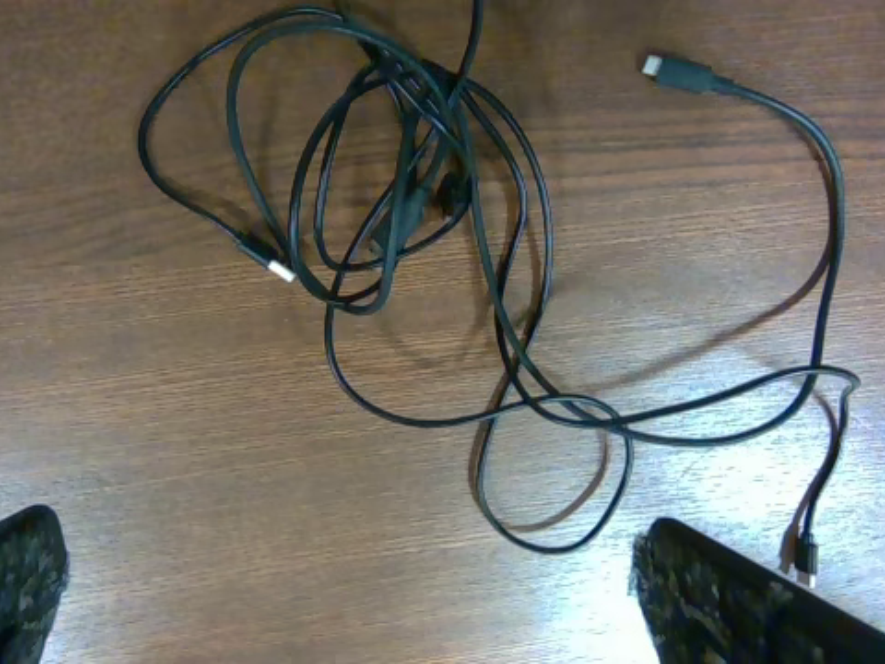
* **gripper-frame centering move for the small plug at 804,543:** right by 23.8 cm and down by 17.1 cm
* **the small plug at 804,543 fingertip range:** 33.8 cm
